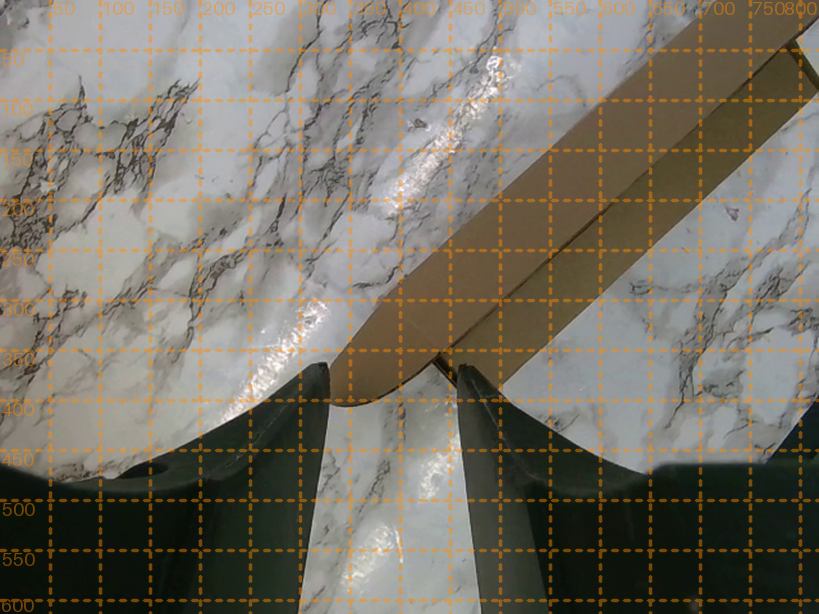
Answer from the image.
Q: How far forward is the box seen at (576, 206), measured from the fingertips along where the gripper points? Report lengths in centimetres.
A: 4.3 centimetres.
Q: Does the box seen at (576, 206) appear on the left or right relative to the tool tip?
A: Right.
